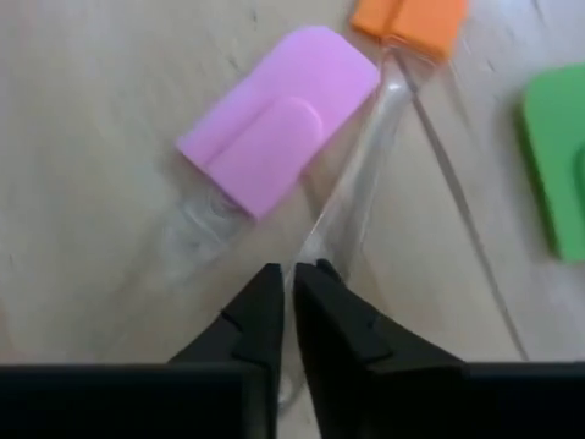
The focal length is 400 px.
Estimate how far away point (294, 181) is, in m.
0.105
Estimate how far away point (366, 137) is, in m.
0.110
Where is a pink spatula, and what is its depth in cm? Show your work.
Pixel: (280, 115)
Edges: (141, 258), (352, 47)
Apparent size = √((352 − 141)² + (258 − 47)²) = 298 px
Real size ≈ 8.0 cm
Depth = focal length × real size ÷ apparent size = 400 × 8.0 ÷ 298 = 10.7 cm
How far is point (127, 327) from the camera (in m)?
0.099
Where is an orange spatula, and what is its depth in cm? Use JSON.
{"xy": [408, 17], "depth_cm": 10.9}
